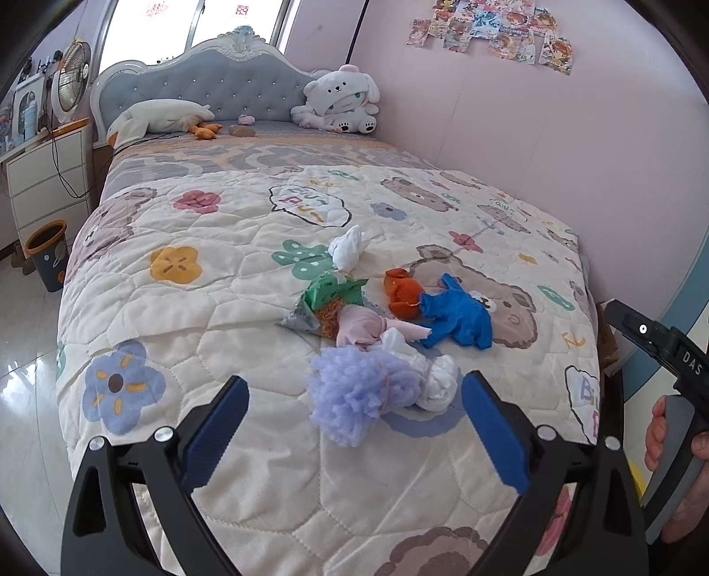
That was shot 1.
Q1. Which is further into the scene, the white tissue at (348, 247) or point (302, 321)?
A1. white tissue at (348, 247)

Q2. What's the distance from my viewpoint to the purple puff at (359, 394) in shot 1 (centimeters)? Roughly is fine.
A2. 15

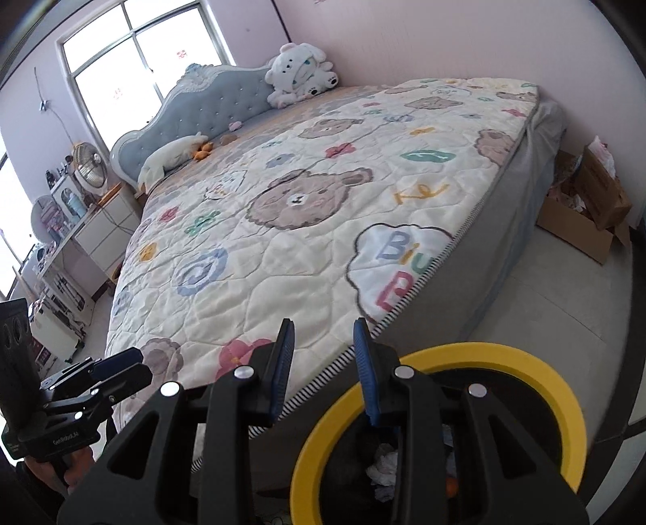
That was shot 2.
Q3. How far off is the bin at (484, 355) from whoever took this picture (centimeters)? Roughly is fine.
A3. 18

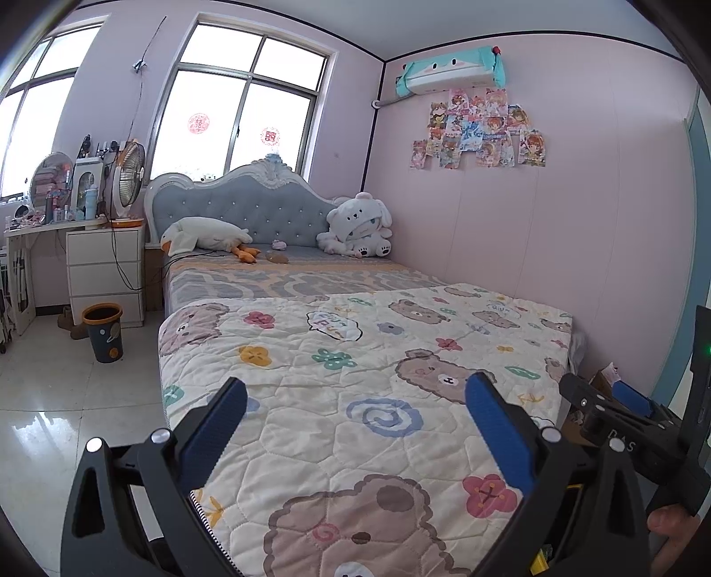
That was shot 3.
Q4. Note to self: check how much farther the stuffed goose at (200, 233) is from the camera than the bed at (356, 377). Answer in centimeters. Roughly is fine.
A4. 105

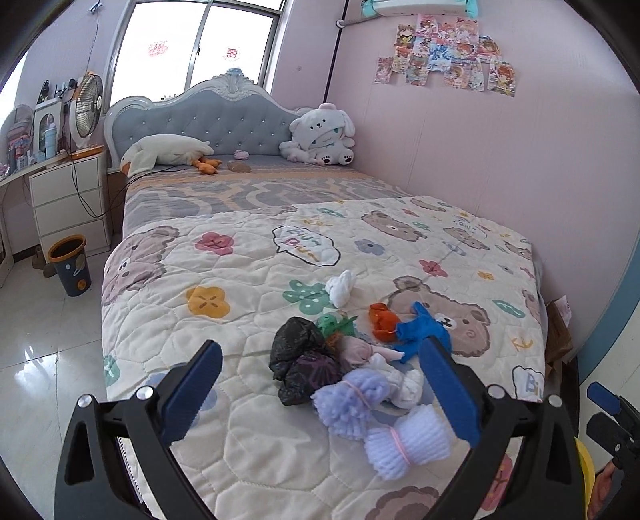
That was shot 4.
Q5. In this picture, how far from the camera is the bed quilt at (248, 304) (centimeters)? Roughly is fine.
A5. 35

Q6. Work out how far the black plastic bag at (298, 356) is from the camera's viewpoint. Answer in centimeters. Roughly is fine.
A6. 23

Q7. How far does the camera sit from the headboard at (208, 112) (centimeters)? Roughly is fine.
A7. 147

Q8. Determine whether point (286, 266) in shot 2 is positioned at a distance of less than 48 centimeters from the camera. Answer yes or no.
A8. Yes

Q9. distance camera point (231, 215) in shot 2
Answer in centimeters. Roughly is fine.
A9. 48

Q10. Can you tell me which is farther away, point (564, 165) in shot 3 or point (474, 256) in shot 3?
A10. point (474, 256) in shot 3

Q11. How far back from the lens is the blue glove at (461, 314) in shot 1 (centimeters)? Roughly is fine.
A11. 28

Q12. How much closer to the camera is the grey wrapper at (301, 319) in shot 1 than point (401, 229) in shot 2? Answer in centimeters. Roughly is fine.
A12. 7

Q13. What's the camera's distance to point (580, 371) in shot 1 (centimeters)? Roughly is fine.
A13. 30

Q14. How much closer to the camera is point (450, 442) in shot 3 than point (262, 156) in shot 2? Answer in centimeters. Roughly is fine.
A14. 38

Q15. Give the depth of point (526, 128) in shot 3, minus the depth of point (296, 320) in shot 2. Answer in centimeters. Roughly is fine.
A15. 112

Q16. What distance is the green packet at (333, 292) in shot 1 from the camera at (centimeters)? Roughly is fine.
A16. 23

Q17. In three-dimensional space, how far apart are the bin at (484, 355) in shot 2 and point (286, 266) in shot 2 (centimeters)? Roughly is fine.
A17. 25

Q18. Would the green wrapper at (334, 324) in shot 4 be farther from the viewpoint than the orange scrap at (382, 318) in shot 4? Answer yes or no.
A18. No

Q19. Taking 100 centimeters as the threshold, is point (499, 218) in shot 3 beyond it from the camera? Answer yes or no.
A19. Yes

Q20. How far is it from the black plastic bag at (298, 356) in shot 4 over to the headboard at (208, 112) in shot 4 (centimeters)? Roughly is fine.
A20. 200

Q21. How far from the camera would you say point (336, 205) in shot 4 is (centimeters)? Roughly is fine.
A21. 91

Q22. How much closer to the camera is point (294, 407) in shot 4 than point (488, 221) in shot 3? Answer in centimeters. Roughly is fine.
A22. 154

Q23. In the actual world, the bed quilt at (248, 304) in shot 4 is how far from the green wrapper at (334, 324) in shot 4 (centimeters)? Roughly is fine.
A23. 14

